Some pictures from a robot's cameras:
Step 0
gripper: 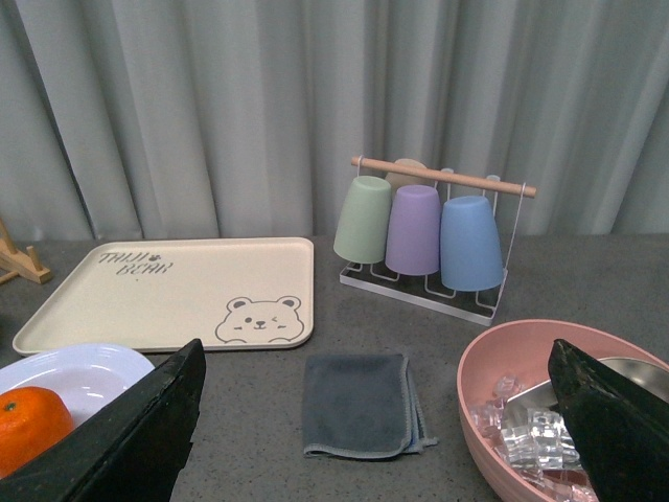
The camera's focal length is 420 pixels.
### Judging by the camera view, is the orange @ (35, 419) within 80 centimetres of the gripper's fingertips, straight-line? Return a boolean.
True

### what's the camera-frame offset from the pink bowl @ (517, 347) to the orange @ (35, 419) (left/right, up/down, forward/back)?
44.9 centimetres left, then 5.0 centimetres down, then 6.0 centimetres back.

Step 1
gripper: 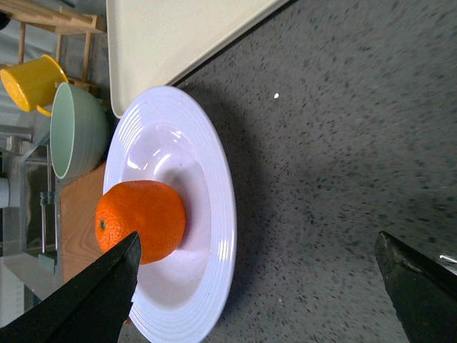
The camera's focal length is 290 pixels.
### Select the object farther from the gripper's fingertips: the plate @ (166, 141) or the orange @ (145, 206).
The plate.

